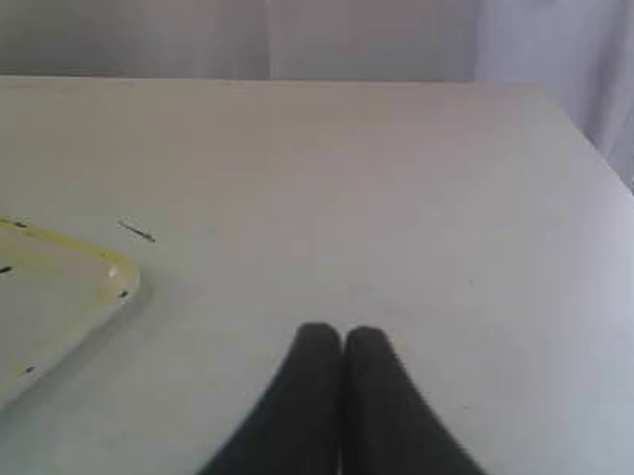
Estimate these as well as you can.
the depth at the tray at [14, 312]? Somewhere near 42.3 centimetres.
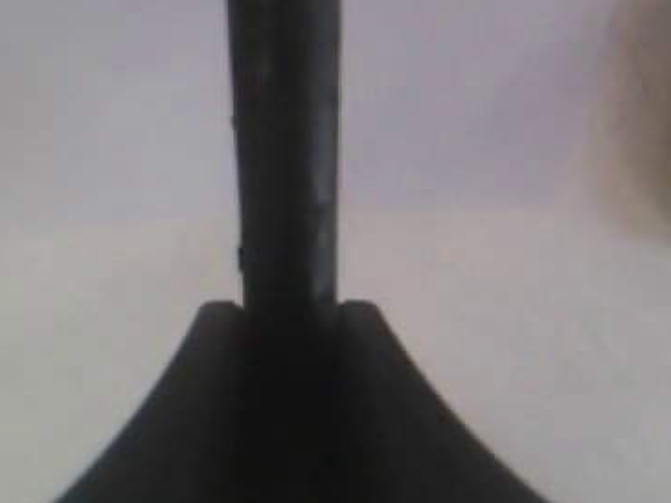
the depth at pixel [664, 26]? Somewhere near 14.1 centimetres.
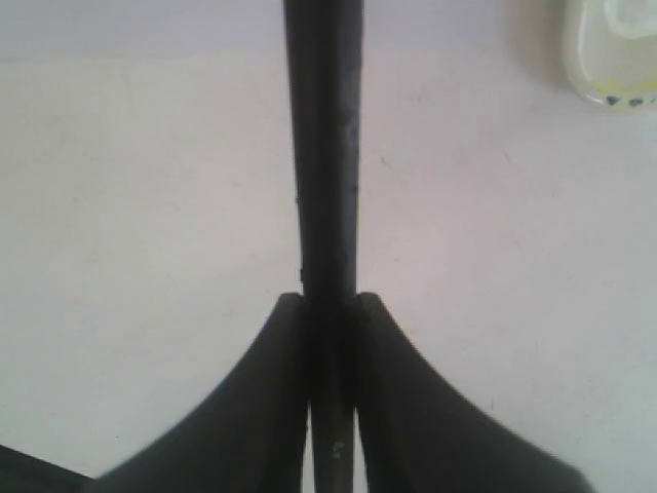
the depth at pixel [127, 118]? Somewhere near 14.3 centimetres.
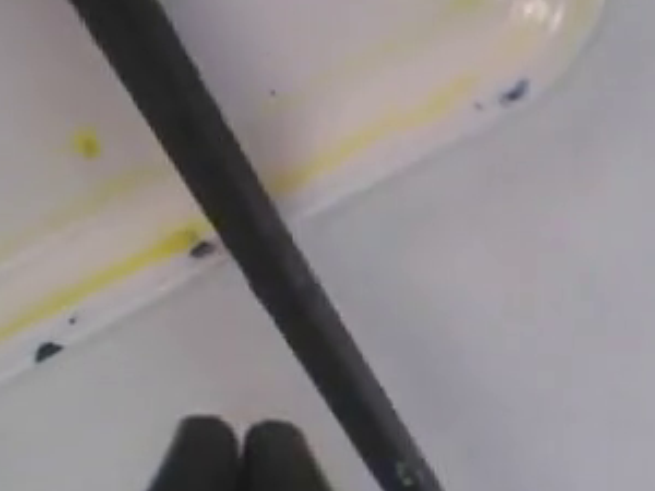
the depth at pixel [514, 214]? Somewhere near 22.5 centimetres.
